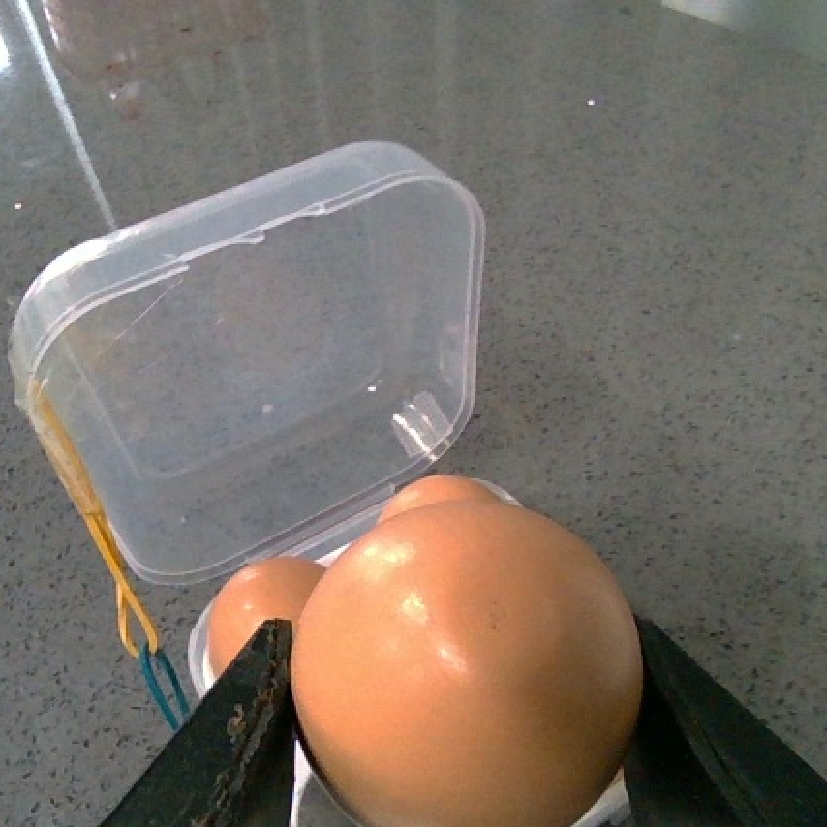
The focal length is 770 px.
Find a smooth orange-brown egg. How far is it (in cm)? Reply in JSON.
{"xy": [467, 659], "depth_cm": 7.6}
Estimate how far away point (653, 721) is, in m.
0.08
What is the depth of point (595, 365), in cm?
30.9
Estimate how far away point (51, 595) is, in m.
0.26
